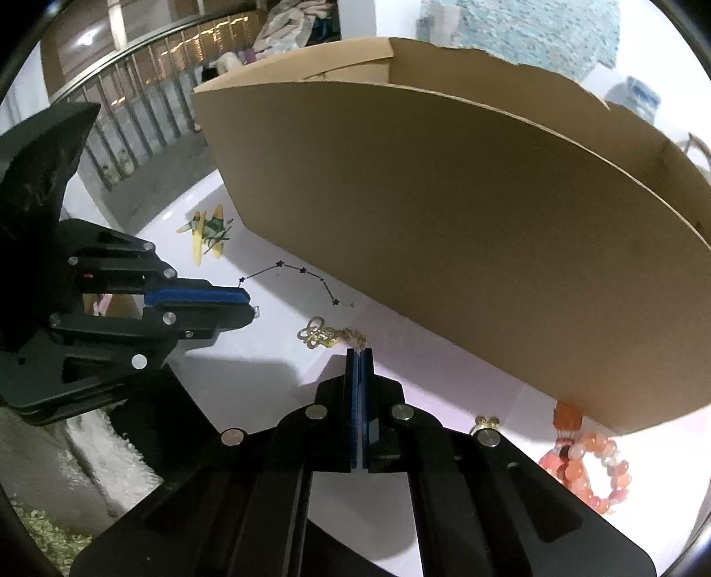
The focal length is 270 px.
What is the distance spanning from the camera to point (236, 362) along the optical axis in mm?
138

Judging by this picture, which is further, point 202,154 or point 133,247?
point 202,154

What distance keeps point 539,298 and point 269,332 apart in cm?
13.3

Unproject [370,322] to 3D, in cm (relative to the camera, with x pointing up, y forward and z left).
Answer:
(-1.7, 14.6, -0.4)

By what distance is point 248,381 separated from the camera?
0.431ft

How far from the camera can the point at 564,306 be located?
0.073 metres

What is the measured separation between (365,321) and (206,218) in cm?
17.6

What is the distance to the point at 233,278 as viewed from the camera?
6.69 inches

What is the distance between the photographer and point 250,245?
185 millimetres

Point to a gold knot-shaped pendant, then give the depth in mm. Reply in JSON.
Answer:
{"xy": [317, 338], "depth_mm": 143}

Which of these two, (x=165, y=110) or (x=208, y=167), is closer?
(x=208, y=167)

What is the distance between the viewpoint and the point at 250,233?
192 mm

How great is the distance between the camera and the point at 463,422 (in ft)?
0.370

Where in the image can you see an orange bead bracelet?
(587, 466)

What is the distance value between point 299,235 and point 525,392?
150 mm

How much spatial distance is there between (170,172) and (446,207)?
1931 millimetres

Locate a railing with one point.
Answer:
(147, 89)

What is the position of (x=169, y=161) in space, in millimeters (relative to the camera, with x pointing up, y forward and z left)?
(923, 1418, 1376)

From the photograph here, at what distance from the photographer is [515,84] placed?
160 millimetres

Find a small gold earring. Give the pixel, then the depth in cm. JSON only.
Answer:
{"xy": [487, 422], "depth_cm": 11.1}

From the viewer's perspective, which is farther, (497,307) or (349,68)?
(349,68)
